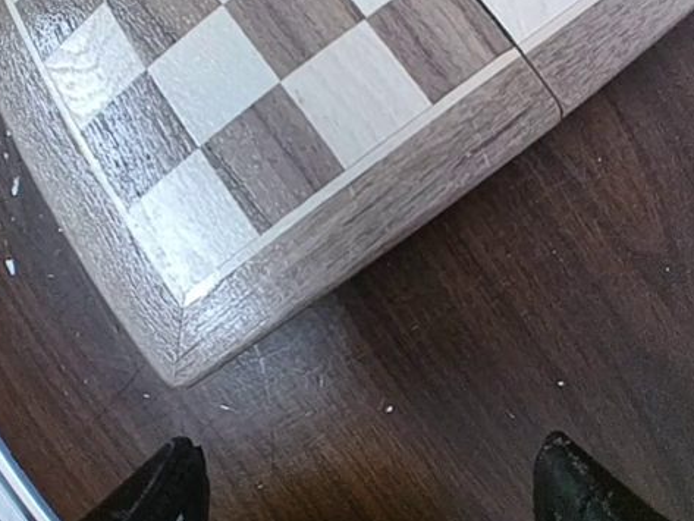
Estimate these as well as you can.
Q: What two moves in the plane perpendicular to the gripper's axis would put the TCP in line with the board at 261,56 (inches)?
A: left 1.2 inches; up 2.7 inches
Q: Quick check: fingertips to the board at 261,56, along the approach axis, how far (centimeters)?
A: 7.6 centimeters
